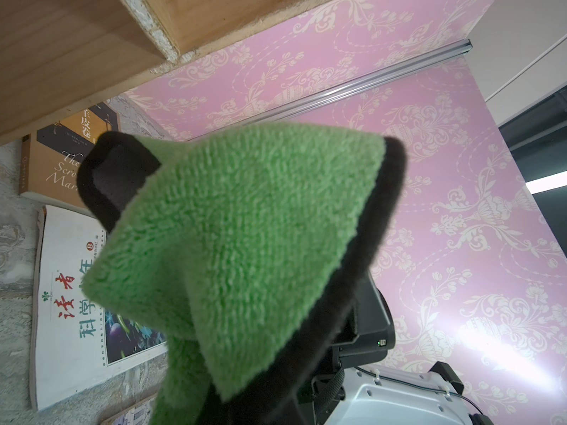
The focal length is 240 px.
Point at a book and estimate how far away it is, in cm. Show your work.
Location: (88, 344)
Opposite edges: (38, 244), (103, 381)
Size in pixels = sqrt((103 - 38)**2 + (381 - 244)**2) = 152 px
True size ~ 16.4 cm
Distance from the camera = focal length * true size / size in pixels = 240 * 16.4 / 152 = 25.9 cm
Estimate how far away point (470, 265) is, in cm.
66.7
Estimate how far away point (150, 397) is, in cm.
34.4
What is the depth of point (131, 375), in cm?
32.6
